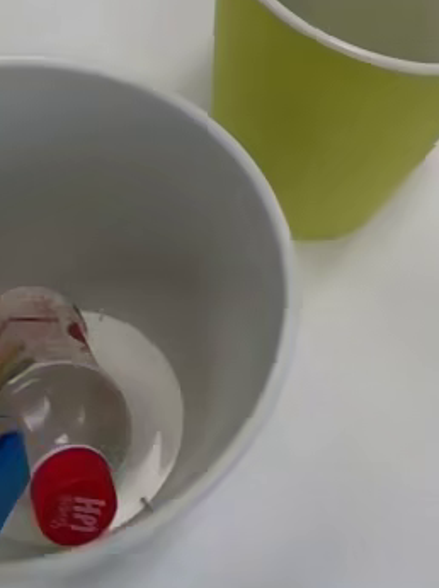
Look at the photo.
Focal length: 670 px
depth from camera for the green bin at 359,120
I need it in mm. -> I'd say 372 mm.
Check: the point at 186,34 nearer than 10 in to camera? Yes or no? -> no
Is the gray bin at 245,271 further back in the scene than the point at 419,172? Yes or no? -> no
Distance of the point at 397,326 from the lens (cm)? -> Around 51.0 cm.
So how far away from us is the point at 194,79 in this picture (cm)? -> 57.7 cm or so.
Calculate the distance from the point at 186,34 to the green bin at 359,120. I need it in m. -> roughly 0.284 m
